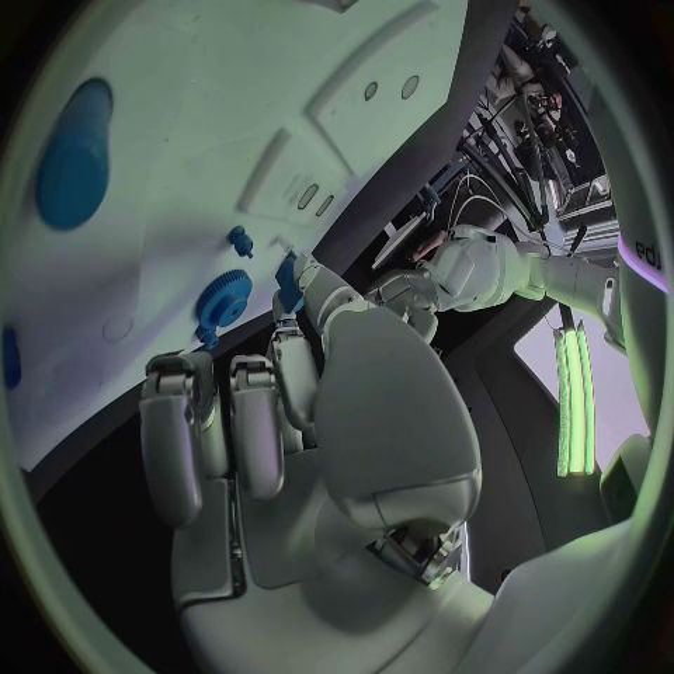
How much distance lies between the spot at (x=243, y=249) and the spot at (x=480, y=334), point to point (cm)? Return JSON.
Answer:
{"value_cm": 341.0}
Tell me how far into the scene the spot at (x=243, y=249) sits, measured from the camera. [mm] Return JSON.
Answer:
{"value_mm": 124}
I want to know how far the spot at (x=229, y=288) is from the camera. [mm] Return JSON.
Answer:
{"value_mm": 155}
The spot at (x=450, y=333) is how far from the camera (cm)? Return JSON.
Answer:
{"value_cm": 266.7}
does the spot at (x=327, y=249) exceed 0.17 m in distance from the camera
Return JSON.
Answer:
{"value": true}
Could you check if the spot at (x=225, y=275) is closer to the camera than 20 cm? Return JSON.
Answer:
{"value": true}
